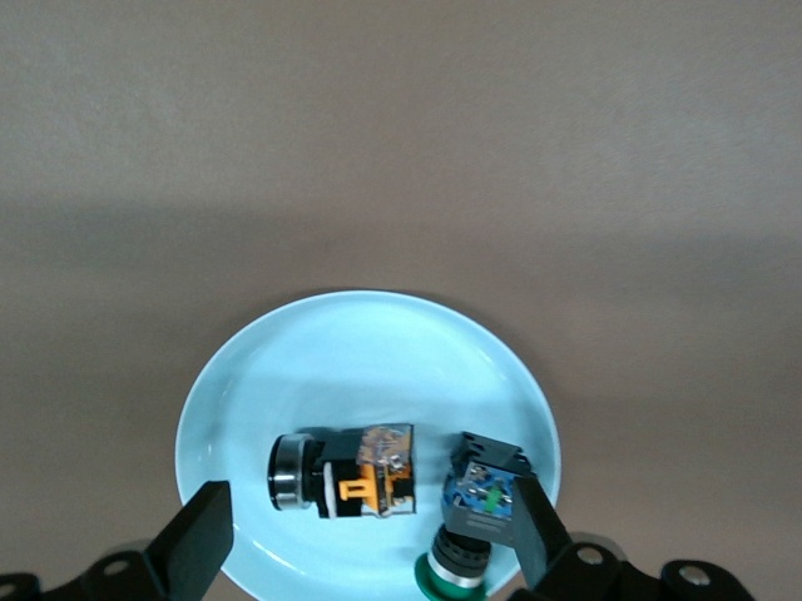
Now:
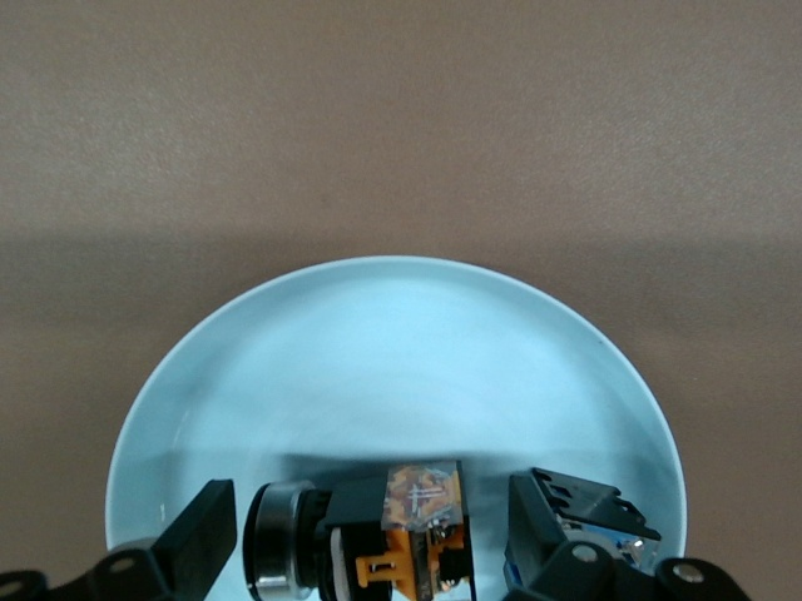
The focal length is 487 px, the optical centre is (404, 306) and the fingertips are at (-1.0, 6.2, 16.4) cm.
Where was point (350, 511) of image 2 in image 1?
[336, 453]
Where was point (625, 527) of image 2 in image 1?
[518, 471]
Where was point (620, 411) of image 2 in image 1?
[523, 398]
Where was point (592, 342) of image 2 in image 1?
[501, 354]
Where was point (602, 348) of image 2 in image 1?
[507, 358]
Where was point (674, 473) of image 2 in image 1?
[552, 439]
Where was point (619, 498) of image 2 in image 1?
[519, 454]
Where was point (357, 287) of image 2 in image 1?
[348, 307]
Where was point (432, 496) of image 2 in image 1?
[391, 446]
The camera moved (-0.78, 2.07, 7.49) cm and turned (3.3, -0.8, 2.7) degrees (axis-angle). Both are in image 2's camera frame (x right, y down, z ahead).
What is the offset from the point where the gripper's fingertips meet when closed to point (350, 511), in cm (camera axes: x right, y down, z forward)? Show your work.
Same point in image 1: (336, 453)
Lens distortion: small
Without the rotation = (336, 453) rotated by (-3.3, 0.8, -2.7) degrees = (349, 487)
Parallax in y = 487 - 511 = -24 px
Pixels from centre = 487 - 306 = 181 px
Depth = (focal length · move down - pixels from centre · move ahead) / parallax = (487 · 2.07 - 181 · 7.49) / (-24) = (1008.09 - 1355.69) / (-24) = -347.6 / (-24) = 14.5 cm
Right of the camera = (x - centre x) · depth / focal length = (350 - 404) · 14.5 / 487 = -1.6 cm
Down from the camera = (y - centre y) · depth / focal length = (511 - 306) · 14.5 / 487 = 6.1 cm
From the fingertips = (right, down, depth) - fingertips = (-1.6, 6.1, 14.5) - (-1.0, 6.2, 16.4) = (-0.6, -0.1, -1.9) cm
Between the fingers? yes
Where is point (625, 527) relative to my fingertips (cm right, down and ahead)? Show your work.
Same point in image 1: (518, 471)
Lens distortion: small
Without the rotation = (518, 471) rotated by (-3.3, 0.8, -2.7) degrees = (536, 498)
Parallax in x = 536 - 625 = -89 px
Pixels from centre = 536 - 404 = 132 px
Depth = (focal length · move right - pixels from centre · move ahead) / parallax = (487 · (-0.78) - 132 · 7.49) / (-89) = (-379.86 - 988.68) / (-89) = -1368.54 / (-89) = 15.4 cm
Right of the camera ≈ 7.1 cm
Down from the camera ≈ 7.1 cm
From the fingertips = (right, down, depth) - fingertips = (7.1, 7.1, 15.4) - (-1.0, 6.2, 16.4) = (8.1, 0.9, -1.0) cm
Between the fingers? no
